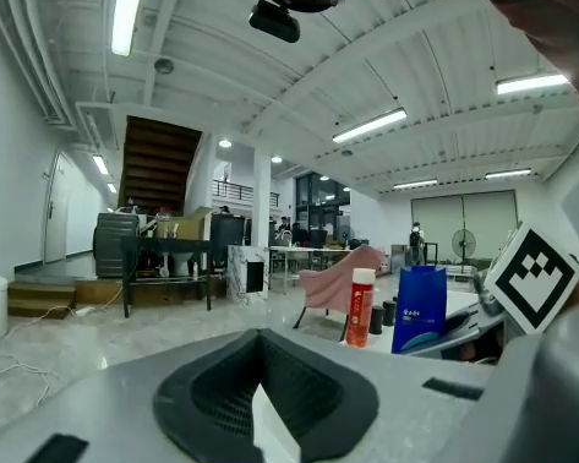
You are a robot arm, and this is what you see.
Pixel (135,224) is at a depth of one hundred eighty-nine centimetres.
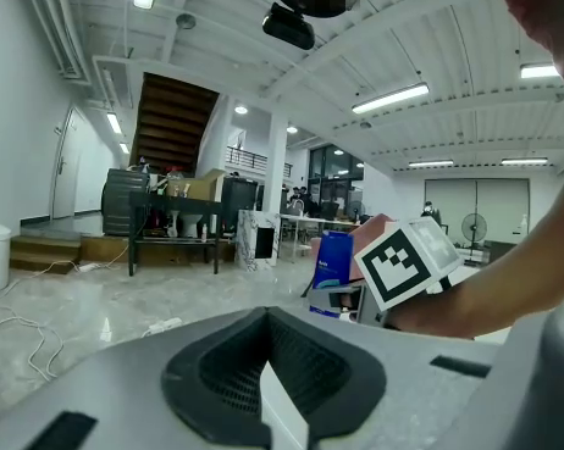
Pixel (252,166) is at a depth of seven hundred sixty-six centimetres.
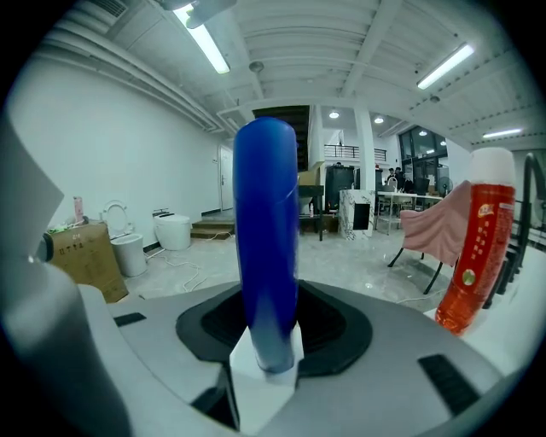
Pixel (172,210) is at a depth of two hundred seven centimetres.
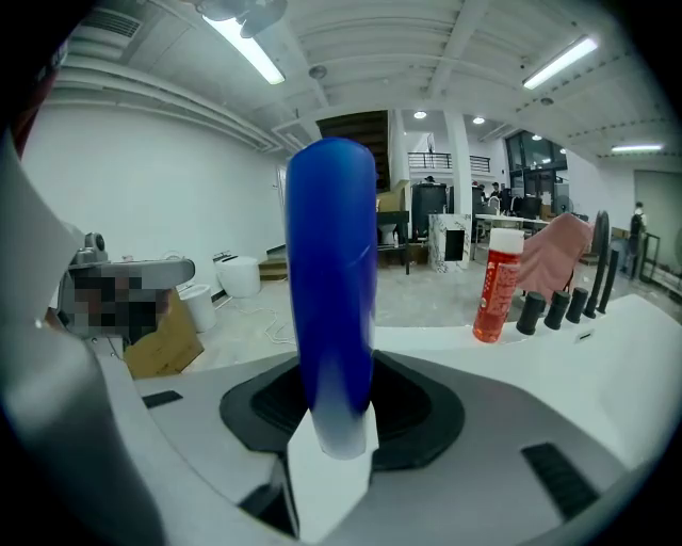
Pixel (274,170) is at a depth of three hundred thirty-eight centimetres.
